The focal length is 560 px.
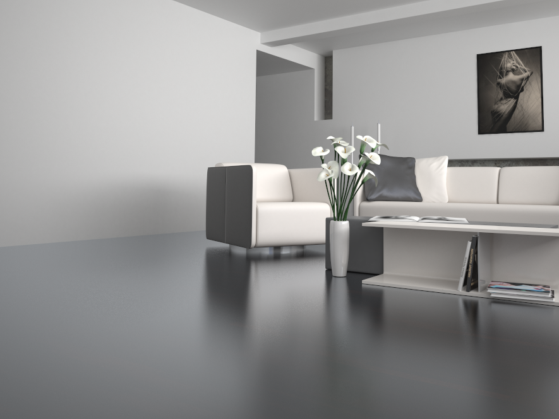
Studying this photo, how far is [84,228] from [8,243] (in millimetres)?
704

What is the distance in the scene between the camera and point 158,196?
5.78m

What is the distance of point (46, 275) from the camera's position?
3.14 metres

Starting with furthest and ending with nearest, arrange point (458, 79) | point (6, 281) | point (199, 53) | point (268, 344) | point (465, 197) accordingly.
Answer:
point (458, 79) > point (199, 53) > point (465, 197) > point (6, 281) > point (268, 344)

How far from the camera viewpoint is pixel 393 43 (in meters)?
7.35

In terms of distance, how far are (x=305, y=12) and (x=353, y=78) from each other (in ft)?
5.91

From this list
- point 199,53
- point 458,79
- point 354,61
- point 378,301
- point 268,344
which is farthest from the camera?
point 354,61

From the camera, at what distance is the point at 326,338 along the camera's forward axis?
1914 mm

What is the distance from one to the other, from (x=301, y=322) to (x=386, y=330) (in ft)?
1.03

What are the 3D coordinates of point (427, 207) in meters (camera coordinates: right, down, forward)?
(1.23, -0.02, 4.64)

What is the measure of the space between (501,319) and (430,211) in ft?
8.13

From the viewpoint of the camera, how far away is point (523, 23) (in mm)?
6372

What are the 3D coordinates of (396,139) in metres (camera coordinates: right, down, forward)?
(1.57, -0.94, 7.38)

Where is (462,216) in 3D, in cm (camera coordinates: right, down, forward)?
(146, 5, 448)

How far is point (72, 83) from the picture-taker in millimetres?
4897

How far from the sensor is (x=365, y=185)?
5.03 metres

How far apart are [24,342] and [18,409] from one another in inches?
22.7

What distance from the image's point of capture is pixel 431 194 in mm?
5074

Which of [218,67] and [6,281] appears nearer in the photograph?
[6,281]

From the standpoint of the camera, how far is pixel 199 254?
163 inches

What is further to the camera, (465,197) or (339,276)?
(465,197)

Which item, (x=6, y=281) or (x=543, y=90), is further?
(x=543, y=90)

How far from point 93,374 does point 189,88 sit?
16.0 ft
